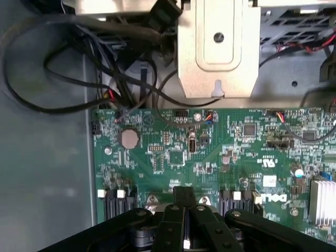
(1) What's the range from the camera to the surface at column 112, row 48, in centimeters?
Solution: Roughly 20.7 centimeters
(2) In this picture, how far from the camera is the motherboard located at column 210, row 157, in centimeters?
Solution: Roughly 21.5 centimeters
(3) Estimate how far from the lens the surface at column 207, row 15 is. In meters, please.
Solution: Roughly 0.122 meters
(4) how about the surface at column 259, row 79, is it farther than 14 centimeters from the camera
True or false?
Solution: True
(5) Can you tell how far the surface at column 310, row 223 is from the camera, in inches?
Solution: Roughly 8.5 inches
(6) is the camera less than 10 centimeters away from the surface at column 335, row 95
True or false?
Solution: False
